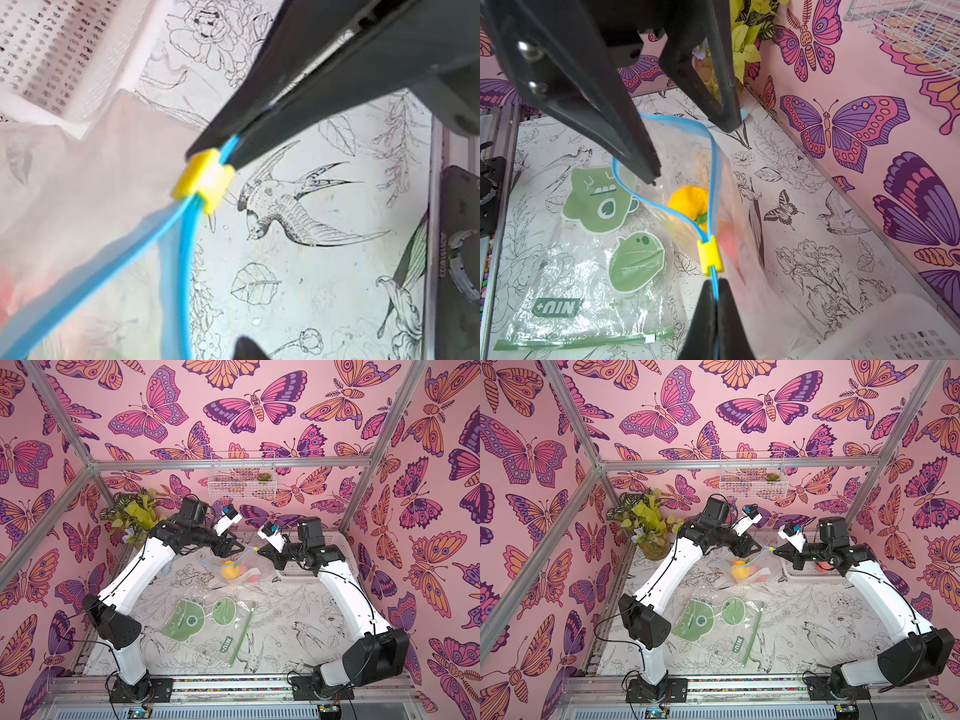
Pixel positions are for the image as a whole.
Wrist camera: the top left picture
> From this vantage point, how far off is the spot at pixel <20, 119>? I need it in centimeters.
32.6 cm
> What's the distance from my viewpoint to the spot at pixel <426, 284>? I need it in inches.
22.7 in
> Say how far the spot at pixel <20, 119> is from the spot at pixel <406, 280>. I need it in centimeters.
40.1 cm
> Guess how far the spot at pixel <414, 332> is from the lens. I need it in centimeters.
55.0 cm
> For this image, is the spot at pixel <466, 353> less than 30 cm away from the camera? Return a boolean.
False
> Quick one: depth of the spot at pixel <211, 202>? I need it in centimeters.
14.0 cm
